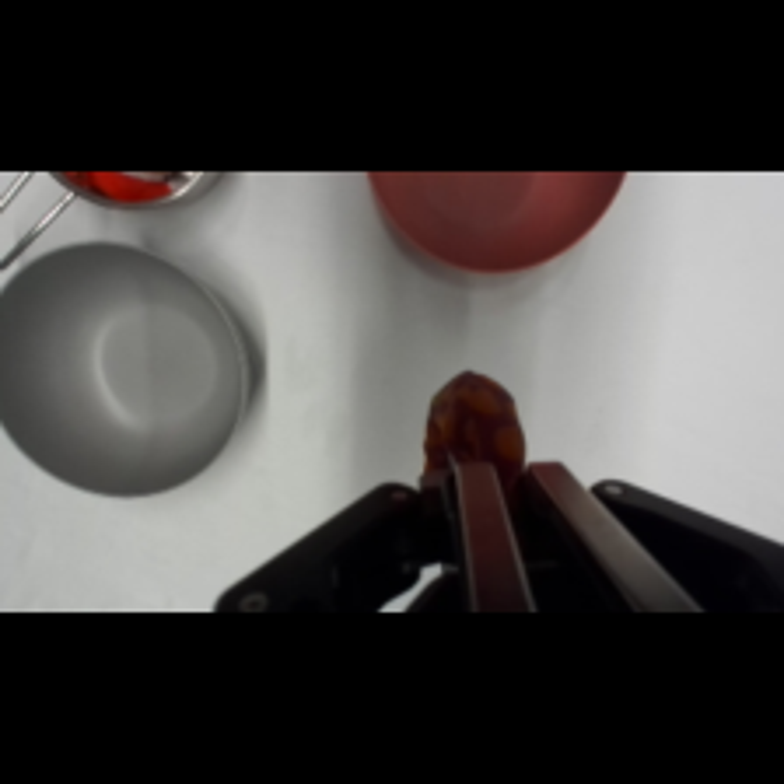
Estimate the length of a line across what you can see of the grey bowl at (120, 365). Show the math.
True span ≈ 17.5 cm
Edges: (126, 246), (126, 495)
Apparent span = 495 − 246 = 249 px
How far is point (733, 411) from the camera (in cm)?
37.0
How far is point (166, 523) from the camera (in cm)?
37.2
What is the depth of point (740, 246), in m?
0.345
